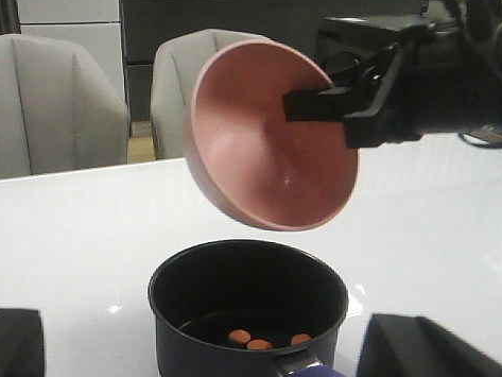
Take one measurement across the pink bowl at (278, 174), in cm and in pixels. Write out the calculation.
Real size ≈ 13.2 cm
Edges: (230, 45), (299, 230)
Size in the image = √((299 − 230)² + (230 − 45)²) = 197 px
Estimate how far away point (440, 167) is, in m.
0.95
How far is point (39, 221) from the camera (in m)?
0.75
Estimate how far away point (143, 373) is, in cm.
48.1
